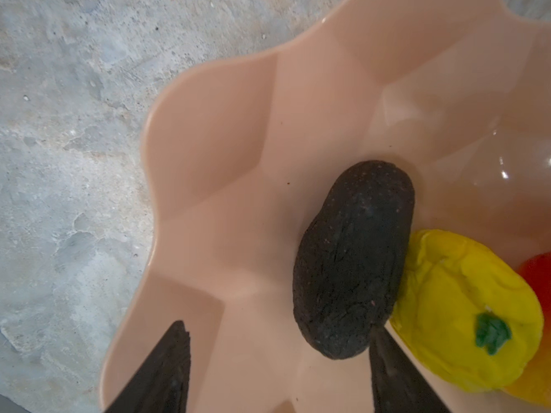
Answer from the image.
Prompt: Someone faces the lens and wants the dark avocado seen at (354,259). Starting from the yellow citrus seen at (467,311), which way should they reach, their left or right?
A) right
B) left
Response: A

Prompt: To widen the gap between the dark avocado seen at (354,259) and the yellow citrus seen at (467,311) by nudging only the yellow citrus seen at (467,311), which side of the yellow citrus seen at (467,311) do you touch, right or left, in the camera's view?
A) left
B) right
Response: A

